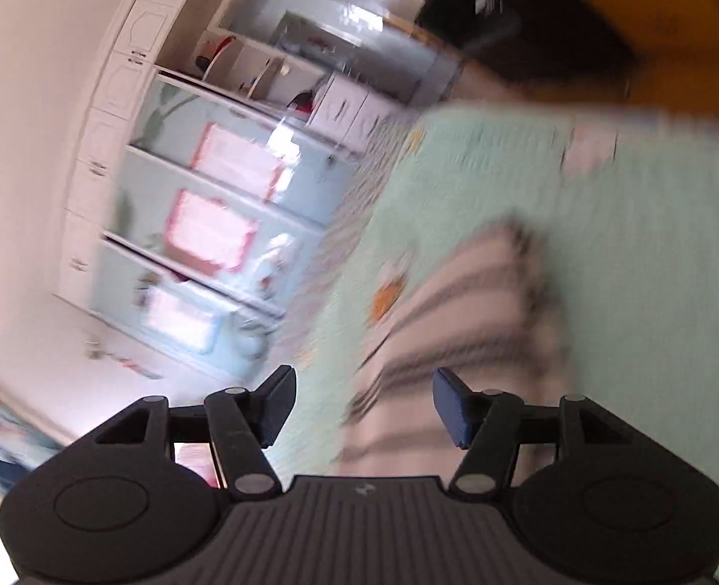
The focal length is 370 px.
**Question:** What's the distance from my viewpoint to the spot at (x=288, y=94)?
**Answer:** Close to 7.8ft.

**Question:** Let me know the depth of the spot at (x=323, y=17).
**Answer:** 8.1ft from the camera.

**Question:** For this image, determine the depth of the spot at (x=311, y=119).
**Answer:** Approximately 7.3ft.

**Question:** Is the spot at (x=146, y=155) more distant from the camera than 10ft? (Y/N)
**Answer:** N

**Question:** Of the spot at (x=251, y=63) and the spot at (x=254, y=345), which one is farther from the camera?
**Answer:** The spot at (x=254, y=345), it's more distant.

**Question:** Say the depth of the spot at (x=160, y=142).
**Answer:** I'd estimate 7.3ft.

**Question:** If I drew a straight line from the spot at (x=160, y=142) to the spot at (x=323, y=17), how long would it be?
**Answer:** Roughly 5.4ft.

